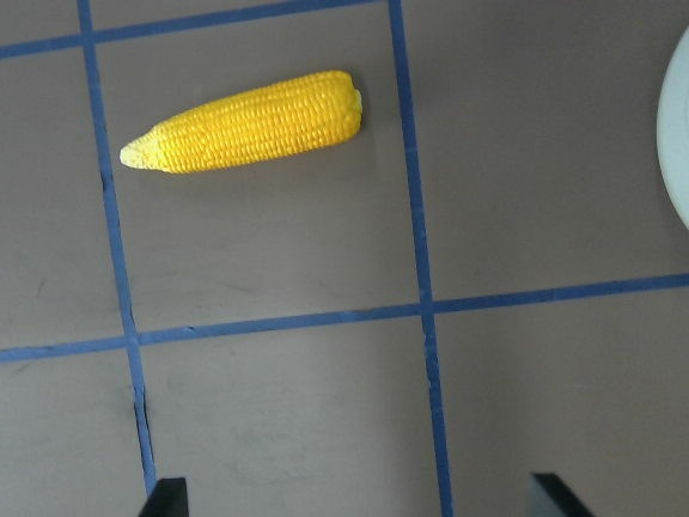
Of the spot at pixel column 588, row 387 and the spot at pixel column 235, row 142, the spot at pixel column 235, row 142 is higher.
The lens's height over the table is 43.4 centimeters.
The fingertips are 28.0 centimeters off the table.
